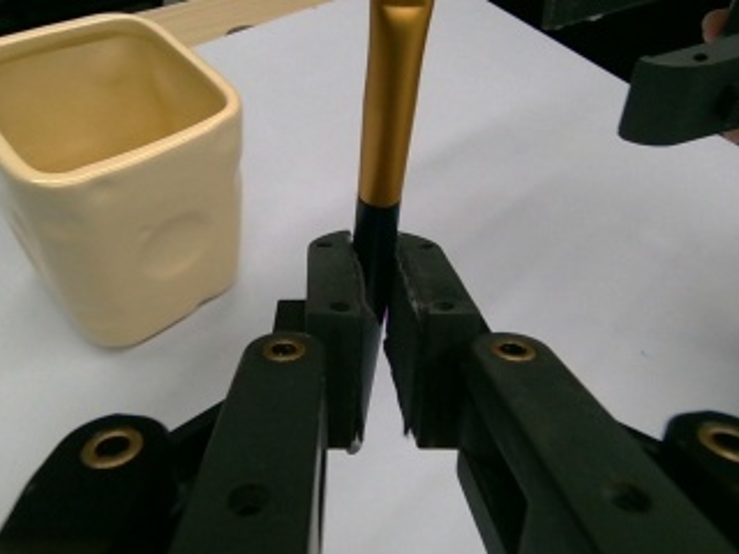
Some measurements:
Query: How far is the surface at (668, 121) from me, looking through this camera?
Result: 12.5 centimeters
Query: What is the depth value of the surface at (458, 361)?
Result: 7.5 centimeters
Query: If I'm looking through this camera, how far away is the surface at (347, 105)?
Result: 37.8 centimeters
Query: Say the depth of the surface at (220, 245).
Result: 21.8 centimeters
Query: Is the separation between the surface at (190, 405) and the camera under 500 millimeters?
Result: yes
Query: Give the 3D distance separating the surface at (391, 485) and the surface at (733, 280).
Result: 28.2 centimeters
